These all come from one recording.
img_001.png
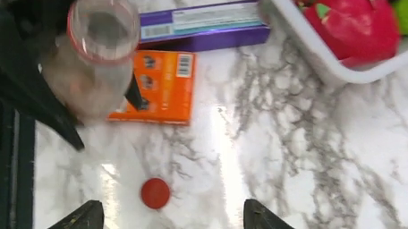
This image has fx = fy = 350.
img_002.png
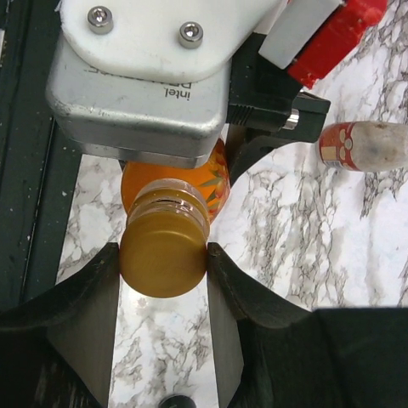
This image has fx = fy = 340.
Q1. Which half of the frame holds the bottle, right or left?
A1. right

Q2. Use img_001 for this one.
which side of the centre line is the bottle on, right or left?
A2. left

